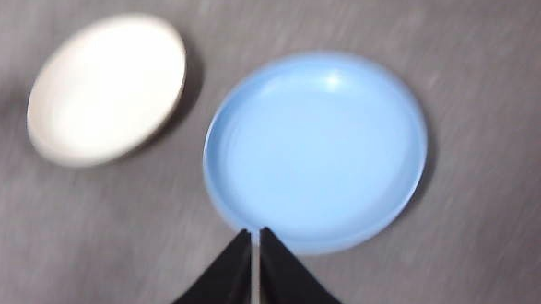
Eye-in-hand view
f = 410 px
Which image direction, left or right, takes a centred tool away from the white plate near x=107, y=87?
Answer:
right
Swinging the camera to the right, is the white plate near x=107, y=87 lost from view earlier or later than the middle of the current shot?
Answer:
earlier
